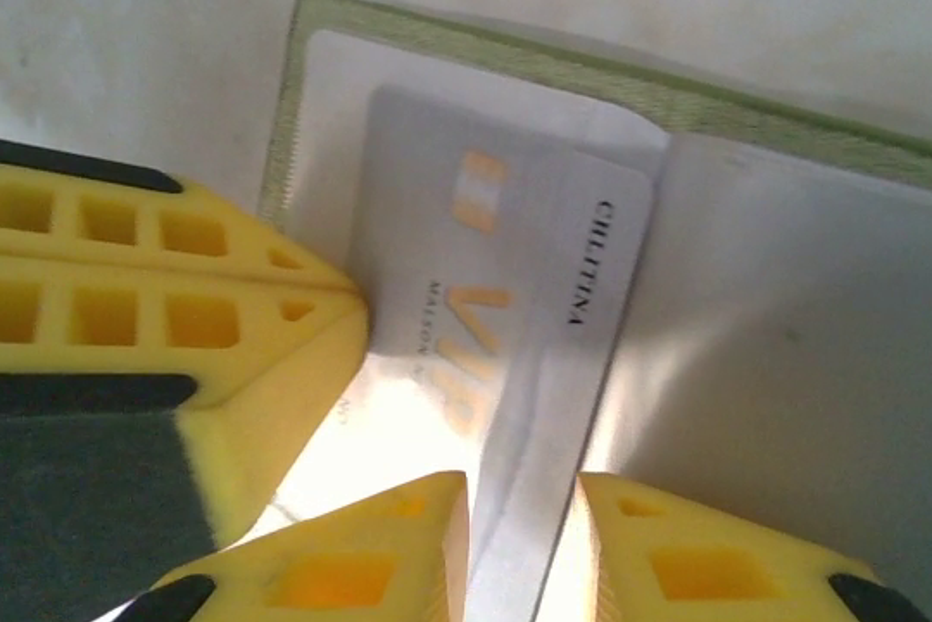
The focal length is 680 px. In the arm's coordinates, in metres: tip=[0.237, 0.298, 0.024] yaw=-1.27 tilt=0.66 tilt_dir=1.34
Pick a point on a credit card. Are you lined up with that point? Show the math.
Credit card: pixel (539, 329)
Spot straight below the gripper: (567, 474)
Offset right in the picture ≈ -0.006 m
Offset up in the picture ≈ 0.022 m
Picture right, in the arm's axes = (cos(yaw), sin(yaw)) = (cos(-1.27), sin(-1.27)) = (0.296, -0.955)
Picture up, in the arm's axes = (-sin(yaw), cos(yaw)) = (0.955, 0.296)
Move = offset right · picture right + offset up · picture up = -0.006 · (0.296, -0.955) + 0.022 · (0.955, 0.296) = (0.019, 0.012) m
Target = tip + move = (0.237, 0.298) + (0.019, 0.012) = (0.256, 0.310) m
Distance to move = √(0.019² + 0.012²) = 0.022 m
Lined up (within 0.02 m)? 0.022 ≥ 0.02, so no
